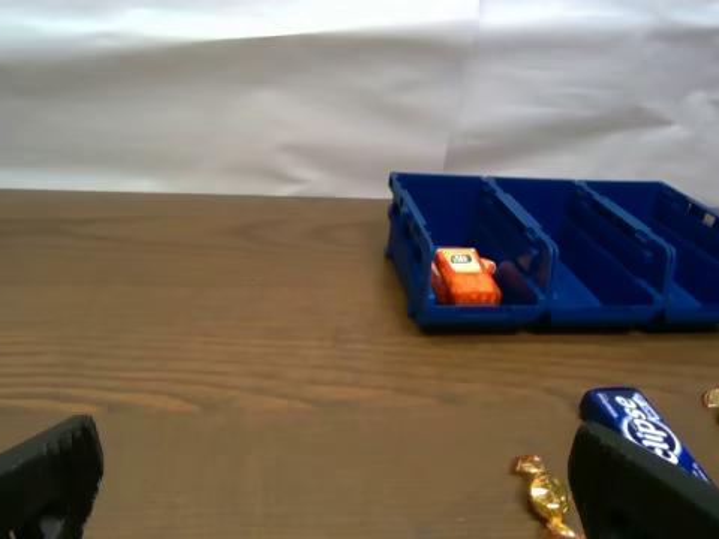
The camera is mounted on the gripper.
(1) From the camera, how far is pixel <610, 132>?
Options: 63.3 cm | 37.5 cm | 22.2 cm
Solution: 63.3 cm
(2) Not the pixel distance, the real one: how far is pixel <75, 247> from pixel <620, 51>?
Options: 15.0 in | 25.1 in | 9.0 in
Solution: 25.1 in
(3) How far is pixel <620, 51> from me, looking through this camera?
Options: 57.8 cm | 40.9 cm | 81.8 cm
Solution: 57.8 cm
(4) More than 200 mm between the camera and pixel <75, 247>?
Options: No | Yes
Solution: Yes
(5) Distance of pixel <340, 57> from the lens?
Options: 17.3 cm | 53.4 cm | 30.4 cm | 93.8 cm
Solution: 53.4 cm
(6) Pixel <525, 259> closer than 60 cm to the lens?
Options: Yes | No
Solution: Yes
